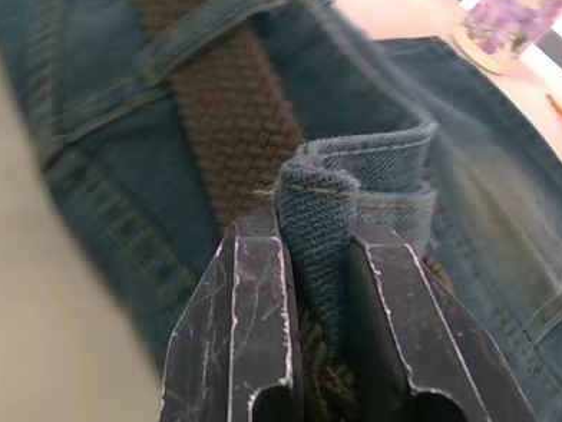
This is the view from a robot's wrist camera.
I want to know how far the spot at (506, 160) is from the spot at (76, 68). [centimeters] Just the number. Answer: 30.2
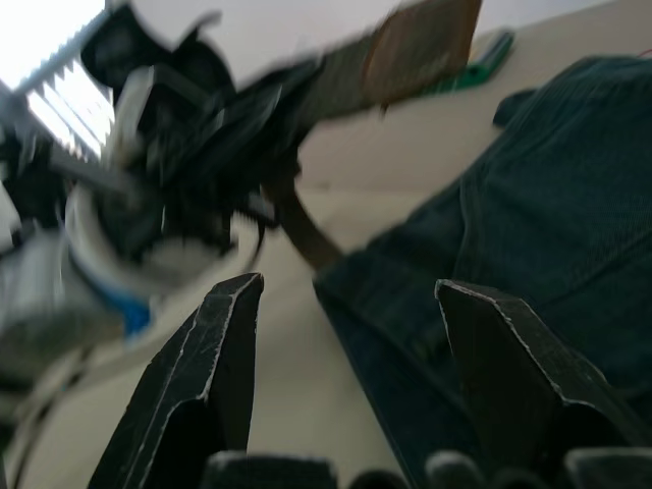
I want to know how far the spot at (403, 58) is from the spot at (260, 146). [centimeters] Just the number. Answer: 5.6
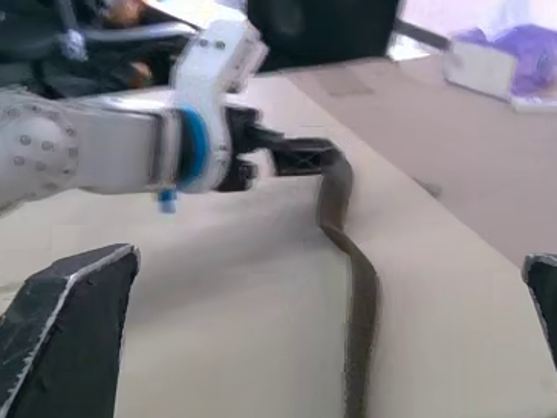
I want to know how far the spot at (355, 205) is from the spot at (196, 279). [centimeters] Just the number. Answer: 15.5
